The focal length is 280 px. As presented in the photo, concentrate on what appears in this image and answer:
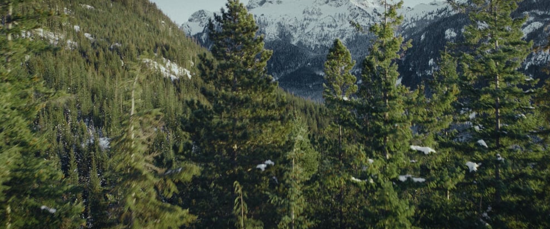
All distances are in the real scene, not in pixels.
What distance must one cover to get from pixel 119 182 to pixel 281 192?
10260 millimetres

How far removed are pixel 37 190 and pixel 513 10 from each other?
18862mm

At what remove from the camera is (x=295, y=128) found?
18.8 metres

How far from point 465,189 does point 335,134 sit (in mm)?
11537

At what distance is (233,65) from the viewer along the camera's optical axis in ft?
55.6

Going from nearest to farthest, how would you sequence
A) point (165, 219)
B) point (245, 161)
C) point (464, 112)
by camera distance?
point (165, 219) < point (464, 112) < point (245, 161)

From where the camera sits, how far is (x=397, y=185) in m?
10.2

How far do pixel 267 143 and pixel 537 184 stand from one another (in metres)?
13.3

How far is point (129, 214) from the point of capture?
23.8 ft

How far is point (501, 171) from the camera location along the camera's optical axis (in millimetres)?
10697

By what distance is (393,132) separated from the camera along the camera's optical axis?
1009 centimetres

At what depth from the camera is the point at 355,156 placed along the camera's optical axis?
1103 cm

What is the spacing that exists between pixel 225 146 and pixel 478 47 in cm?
1428

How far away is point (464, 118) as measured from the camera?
1156 cm

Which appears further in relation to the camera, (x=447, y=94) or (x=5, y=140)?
(x=447, y=94)

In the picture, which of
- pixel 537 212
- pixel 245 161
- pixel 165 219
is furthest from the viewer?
pixel 245 161

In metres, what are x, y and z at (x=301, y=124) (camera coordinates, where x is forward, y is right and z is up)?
(18.04, 1.75, -0.68)

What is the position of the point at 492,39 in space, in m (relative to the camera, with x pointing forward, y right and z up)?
(11.20, 9.22, 3.18)

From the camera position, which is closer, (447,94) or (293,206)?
(447,94)

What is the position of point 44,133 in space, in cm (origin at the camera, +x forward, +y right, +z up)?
(988, -783, -65)

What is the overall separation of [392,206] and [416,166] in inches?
85.7

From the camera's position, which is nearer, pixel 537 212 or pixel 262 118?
pixel 537 212

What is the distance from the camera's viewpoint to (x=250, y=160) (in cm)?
1746
